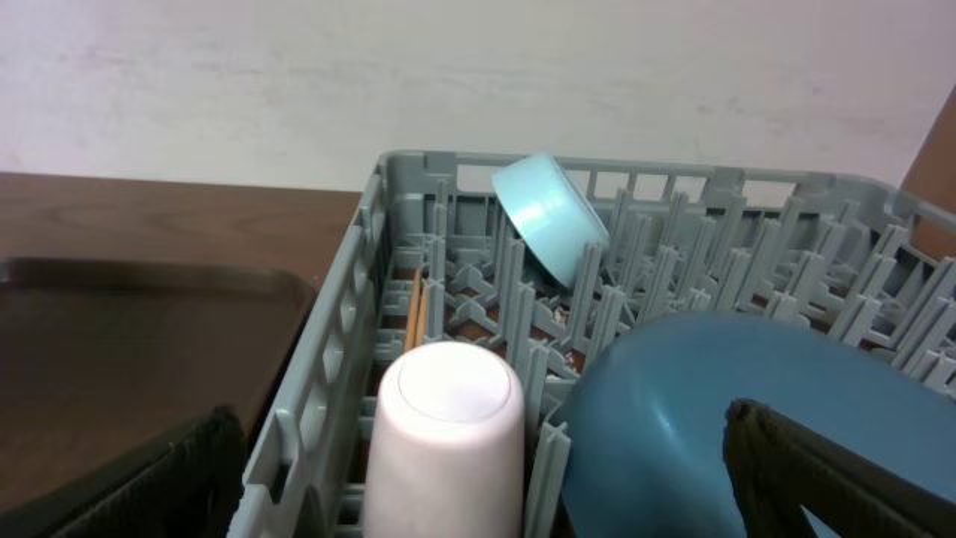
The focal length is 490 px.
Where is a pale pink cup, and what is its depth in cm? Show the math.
Pixel: (445, 456)
Endpoints: (372, 440), (523, 440)
Apparent span = 523 − 372 = 151 px
Actual span ≈ 5.7 cm
Depth = focal length × actual span ÷ apparent span = 490 × 5.7 ÷ 151 = 18.5 cm
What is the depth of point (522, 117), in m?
0.569
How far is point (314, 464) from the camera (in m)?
0.207
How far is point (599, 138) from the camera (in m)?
0.581
